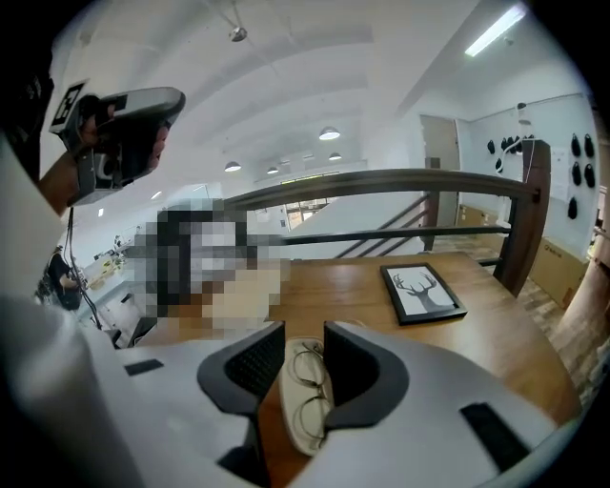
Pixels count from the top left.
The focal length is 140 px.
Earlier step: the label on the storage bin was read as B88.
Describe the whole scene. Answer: A gripper is held over a wooden table beside a railing, in a bright indoor space with white walls and hanging lamps. Some items are on the table, and part of the picture on the left is pixelated. On the right there is a door, along with cardboard boxes and dark items hanging on a white wall.
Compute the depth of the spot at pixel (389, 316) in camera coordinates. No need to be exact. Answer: Estimated at 24 centimeters.
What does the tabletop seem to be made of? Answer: Brown wood
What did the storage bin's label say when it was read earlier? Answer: B88
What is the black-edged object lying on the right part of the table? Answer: It is a framed picture of a deer's head with antlers.
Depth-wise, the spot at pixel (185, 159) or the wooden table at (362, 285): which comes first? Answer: The wooden table at (362, 285), by the look of it.
